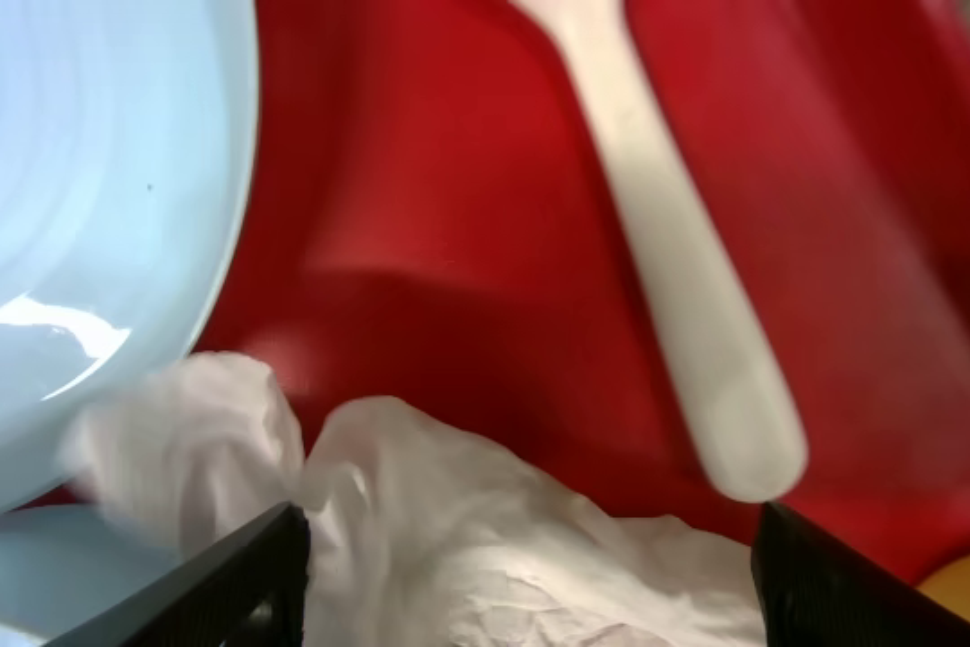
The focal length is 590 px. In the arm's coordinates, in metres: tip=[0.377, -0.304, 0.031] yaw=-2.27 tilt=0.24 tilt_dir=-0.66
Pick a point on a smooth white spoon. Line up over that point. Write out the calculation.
Smooth white spoon: at (737, 403)
Where the gripper would land: (533, 447)
Offset right in the image ≈ 0.042 m
Offset up in the image ≈ 0.013 m
Image right, in the arm's axes = (cos(yaw), sin(yaw)) = (cos(-2.27), sin(-2.27)) = (-0.644, -0.765)
Image up, in the arm's axes = (-sin(yaw), cos(yaw)) = (0.765, -0.644)
Move = offset right × image right + offset up × image up = 0.042 × (-0.644, -0.765) + 0.013 × (0.765, -0.644) = (-0.017, -0.041) m
Goal = tip + move = (0.377, -0.304) + (-0.017, -0.041) = (0.360, -0.345) m
Distance to move = √((-0.017)² + (-0.041)²) = 0.044 m
Lined up already (within 0.02 m)? 0.044 ≥ 0.02, so no
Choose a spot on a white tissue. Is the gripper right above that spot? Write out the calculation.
White tissue: at (469, 556)
Where the gripper would land: (533, 447)
Offset right in the image ≈ -0.013 m
Offset up in the image ≈ -0.017 m
Image right, in the arm's axes = (cos(yaw), sin(yaw)) = (cos(-2.27), sin(-2.27)) = (-0.644, -0.765)
Image up, in the arm's axes = (-sin(yaw), cos(yaw)) = (0.765, -0.644)
Move = offset right × image right + offset up × image up = -0.013 × (-0.644, -0.765) + (-0.017) × (0.765, -0.644) = (-0.005, 0.021) m
Goal = tip + move = (0.377, -0.304) + (-0.005, 0.021) = (0.372, -0.283) m
Distance to move = √((-0.005)² + 0.021²) = 0.022 m
Lined up (within 0.02 m)? 0.022 ≥ 0.02, so no
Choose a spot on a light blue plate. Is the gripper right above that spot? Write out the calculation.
Light blue plate: at (110, 83)
Where the gripper would land: (533, 447)
Offset right in the image ≈ -0.080 m
Offset up in the image ≈ 0.073 m
Image right, in the arm's axes = (cos(yaw), sin(yaw)) = (cos(-2.27), sin(-2.27)) = (-0.644, -0.765)
Image up, in the arm's axes = (-sin(yaw), cos(yaw)) = (0.765, -0.644)
Move = offset right × image right + offset up × image up = -0.080 × (-0.644, -0.765) + 0.073 × (0.765, -0.644) = (0.107, 0.014) m
Goal = tip + move = (0.377, -0.304) + (0.107, 0.014) = (0.484, -0.290) m
Distance to move = √(0.107² + 0.014²) = 0.108 m
Lined up (within 0.02 m)? 0.108 ≥ 0.02, so no
